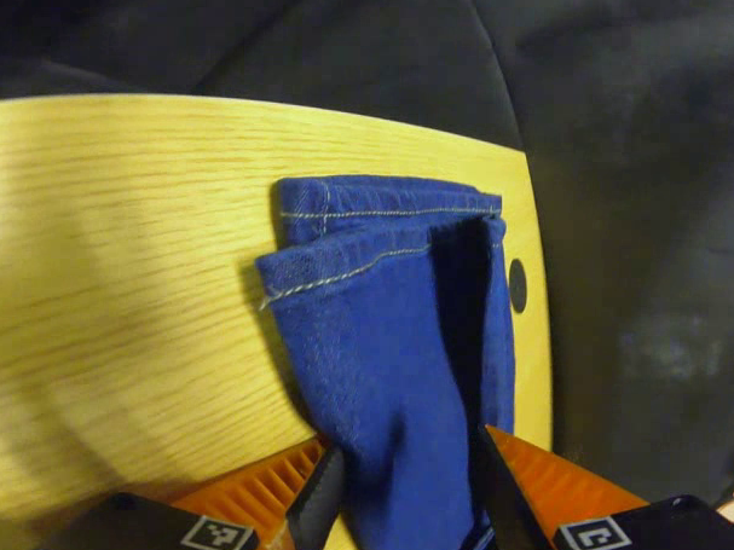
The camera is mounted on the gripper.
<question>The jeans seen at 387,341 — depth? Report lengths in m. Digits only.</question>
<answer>0.140</answer>
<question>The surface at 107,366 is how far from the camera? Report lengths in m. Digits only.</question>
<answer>0.075</answer>
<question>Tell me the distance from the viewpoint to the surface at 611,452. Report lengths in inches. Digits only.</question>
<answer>16.4</answer>
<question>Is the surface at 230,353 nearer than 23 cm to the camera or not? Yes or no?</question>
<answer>Yes.</answer>
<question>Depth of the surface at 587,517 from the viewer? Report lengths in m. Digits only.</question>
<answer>0.058</answer>
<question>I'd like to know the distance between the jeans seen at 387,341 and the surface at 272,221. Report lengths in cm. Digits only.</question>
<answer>6.3</answer>
